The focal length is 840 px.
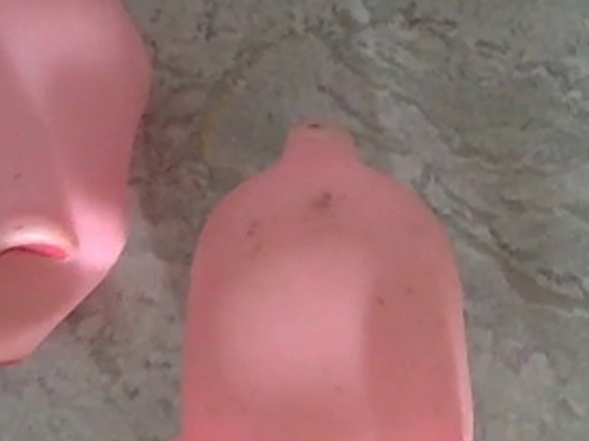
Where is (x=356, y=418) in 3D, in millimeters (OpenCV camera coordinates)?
(6, 18, 78)

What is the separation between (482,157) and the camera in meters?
0.10

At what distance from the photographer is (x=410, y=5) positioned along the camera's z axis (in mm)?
108

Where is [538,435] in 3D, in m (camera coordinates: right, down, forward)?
(0.030, 0.027, 0.100)

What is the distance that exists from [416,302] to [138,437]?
4.4 cm

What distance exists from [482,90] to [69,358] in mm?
62

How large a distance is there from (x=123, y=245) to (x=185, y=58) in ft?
0.09

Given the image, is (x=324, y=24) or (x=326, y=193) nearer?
(x=326, y=193)

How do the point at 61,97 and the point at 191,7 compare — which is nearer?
the point at 61,97

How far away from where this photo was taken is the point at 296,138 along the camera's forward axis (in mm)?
88

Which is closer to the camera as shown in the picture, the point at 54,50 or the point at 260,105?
the point at 54,50

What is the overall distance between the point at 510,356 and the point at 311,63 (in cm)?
4.5

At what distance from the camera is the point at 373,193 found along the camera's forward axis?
84mm

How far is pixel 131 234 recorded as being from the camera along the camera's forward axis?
0.356 feet

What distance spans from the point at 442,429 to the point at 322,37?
5.4 cm

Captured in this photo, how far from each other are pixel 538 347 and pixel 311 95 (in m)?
0.04

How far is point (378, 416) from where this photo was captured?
7.8 centimetres

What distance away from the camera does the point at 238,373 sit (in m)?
0.08

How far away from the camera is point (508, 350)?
0.333ft

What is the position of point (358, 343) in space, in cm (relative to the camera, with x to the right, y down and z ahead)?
(0.6, 1.2, 7.9)

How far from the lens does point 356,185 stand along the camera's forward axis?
83 mm
